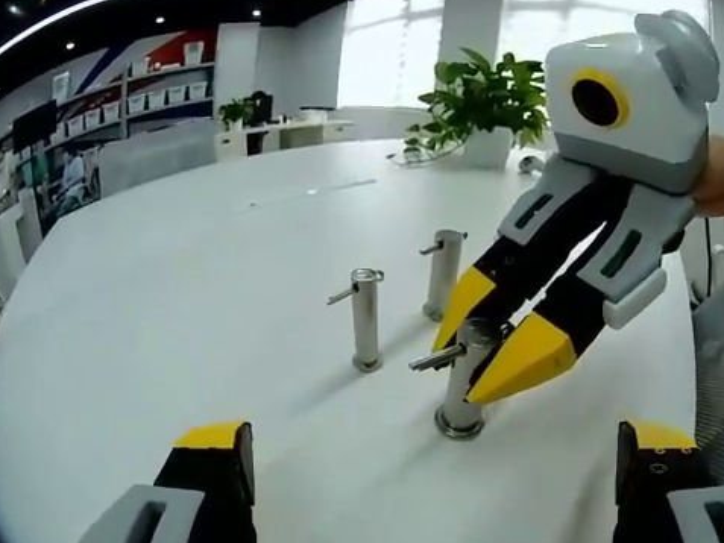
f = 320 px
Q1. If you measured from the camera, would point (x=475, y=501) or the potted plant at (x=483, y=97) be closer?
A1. Comparing point (x=475, y=501) with the potted plant at (x=483, y=97), the nearer to the camera is point (x=475, y=501).

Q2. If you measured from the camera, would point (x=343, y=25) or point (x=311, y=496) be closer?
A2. Comparing point (x=343, y=25) with point (x=311, y=496), the nearer to the camera is point (x=311, y=496).

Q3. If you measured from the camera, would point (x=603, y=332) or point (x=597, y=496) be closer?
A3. Comparing point (x=603, y=332) with point (x=597, y=496), the nearer to the camera is point (x=597, y=496).

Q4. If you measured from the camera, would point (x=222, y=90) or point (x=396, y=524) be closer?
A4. Comparing point (x=222, y=90) with point (x=396, y=524), the nearer to the camera is point (x=396, y=524).

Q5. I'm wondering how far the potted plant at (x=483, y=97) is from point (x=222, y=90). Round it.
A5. The 3D distance between point (x=222, y=90) and the potted plant at (x=483, y=97) comes to 479 centimetres.

